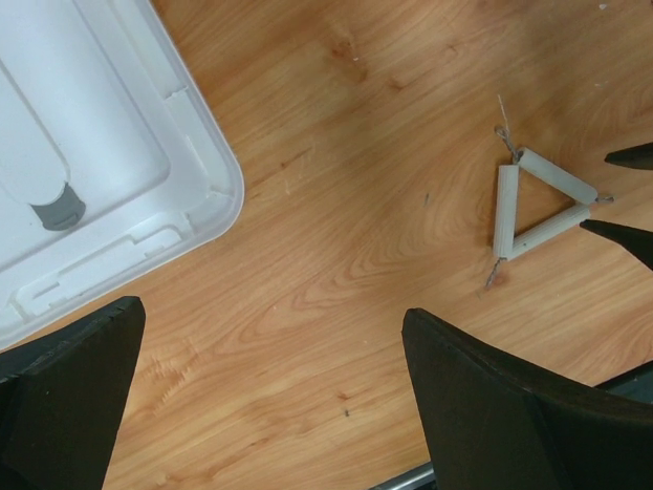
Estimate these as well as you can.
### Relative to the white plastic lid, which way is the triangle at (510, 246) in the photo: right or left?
Right

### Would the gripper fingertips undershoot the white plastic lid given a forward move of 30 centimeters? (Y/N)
N

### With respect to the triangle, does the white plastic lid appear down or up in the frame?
Up

